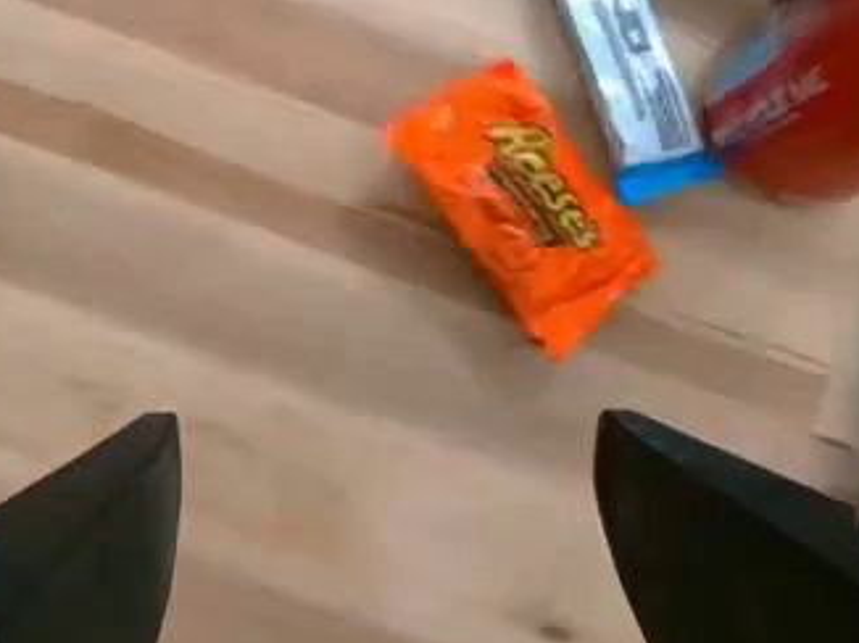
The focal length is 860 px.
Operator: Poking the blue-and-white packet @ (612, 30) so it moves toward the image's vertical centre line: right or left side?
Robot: Right
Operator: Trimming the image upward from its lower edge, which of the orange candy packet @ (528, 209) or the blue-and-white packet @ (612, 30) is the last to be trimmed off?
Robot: The blue-and-white packet
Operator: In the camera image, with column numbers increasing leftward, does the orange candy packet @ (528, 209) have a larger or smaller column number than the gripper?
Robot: Smaller
